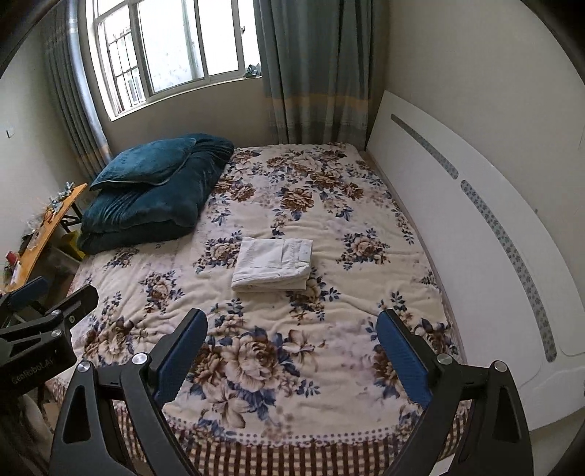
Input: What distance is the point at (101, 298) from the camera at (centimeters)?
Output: ~73.7 centimeters
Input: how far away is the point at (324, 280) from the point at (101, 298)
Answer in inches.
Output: ~38.3 inches
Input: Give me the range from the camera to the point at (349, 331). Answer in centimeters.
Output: ~65.1 centimeters
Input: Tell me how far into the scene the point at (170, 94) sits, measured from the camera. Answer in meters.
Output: ~1.336 meters
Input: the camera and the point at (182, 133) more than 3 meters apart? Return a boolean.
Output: false
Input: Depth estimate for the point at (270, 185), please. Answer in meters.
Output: ~1.133 meters
